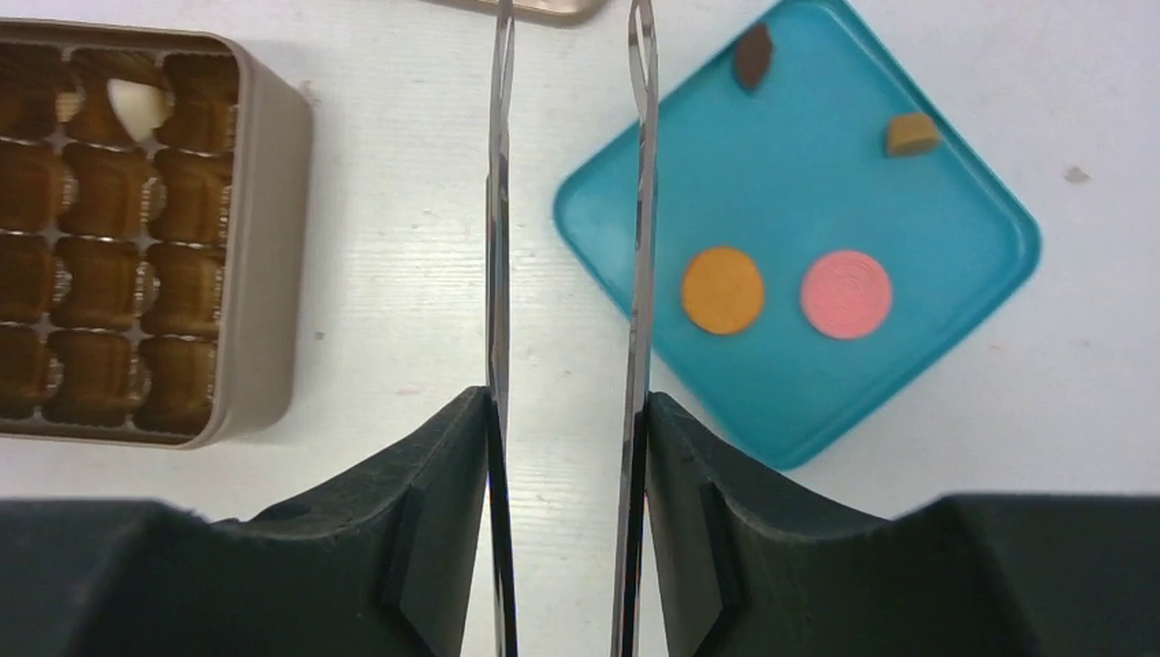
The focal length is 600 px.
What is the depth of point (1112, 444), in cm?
29.7
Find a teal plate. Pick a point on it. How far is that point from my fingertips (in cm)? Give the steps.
Where the fingertips would meet: at (563, 400), depth ≈ 14.9 cm
Teal plate: at (783, 185), depth ≈ 30.2 cm
Forward = object depth − fingertip depth = 30.2 − 14.9 = 15.3 cm
Right of the fingertips ≈ 10.9 cm
Down from the fingertips ≈ -9.1 cm
Distance = √(forward² + right² + down²) = √(15.3² + 10.9² + (-9.1)²) = 20.9 cm
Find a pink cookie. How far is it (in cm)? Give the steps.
Position in the image: (847, 294)
Opposite edges: (802, 294), (891, 294)
Size in the image = 891 − 802 = 89 px
Actual size ≈ 4.4 cm
Distance from the camera = focal length × actual size ÷ size in the image = 600 × 4.4 ÷ 89 = 29.7 cm
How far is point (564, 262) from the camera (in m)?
0.31
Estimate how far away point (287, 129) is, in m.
0.29
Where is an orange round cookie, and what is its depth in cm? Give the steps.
Position in the image: (722, 288)
Opposite edges: (722, 247), (722, 334)
Size in the image = 334 − 247 = 87 px
Actual size ≈ 4.3 cm
Distance from the camera = focal length × actual size ÷ size in the image = 600 × 4.3 ÷ 87 = 29.7 cm
